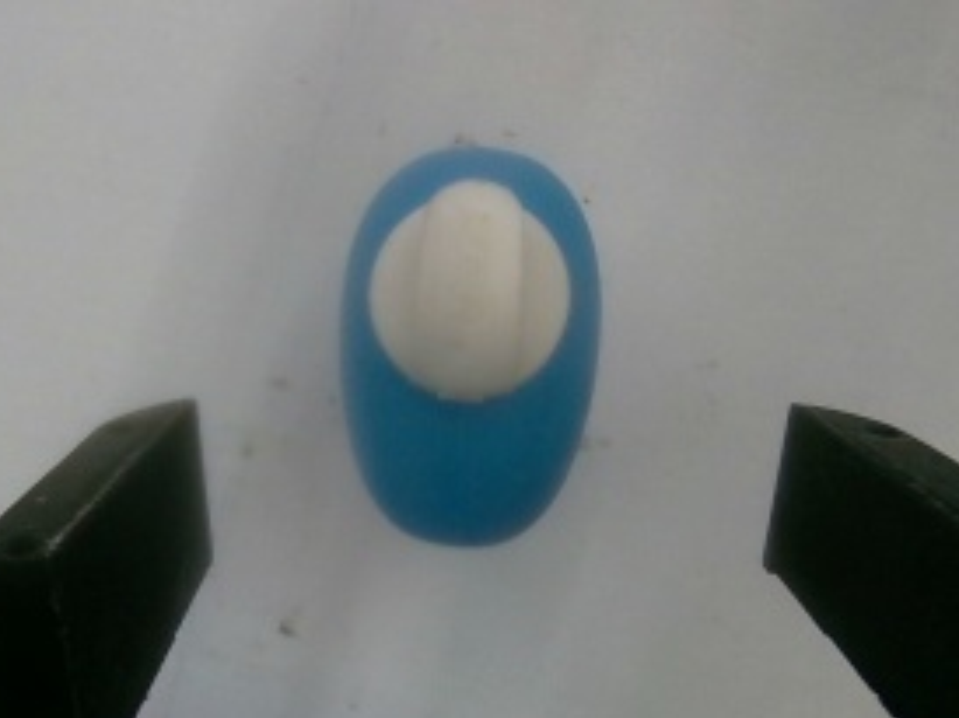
- Find the distance between the white rounded cap at (470, 271) and the camera.
a) 11.6 centimetres
b) 24.8 centimetres
- a
- Give your best guess for how wide the white rounded cap at (470, 271) is.
a) 3.2 centimetres
b) 10.9 centimetres
c) 5.9 centimetres
d) 20.2 centimetres
- a
